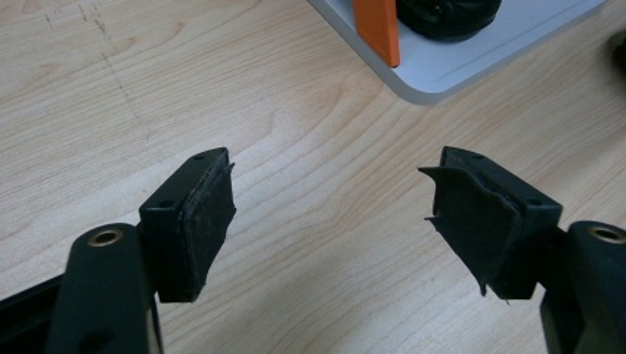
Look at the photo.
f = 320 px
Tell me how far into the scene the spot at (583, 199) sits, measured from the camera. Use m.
Looks like 0.191 meters.
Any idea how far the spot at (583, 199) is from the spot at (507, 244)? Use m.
Around 0.164 meters.
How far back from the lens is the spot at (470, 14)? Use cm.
21.1 centimeters from the camera.
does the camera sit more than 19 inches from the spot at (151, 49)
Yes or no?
no
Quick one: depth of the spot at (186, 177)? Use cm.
Maybe 8.4 centimeters.
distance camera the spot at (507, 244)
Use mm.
76 millimeters, roughly.
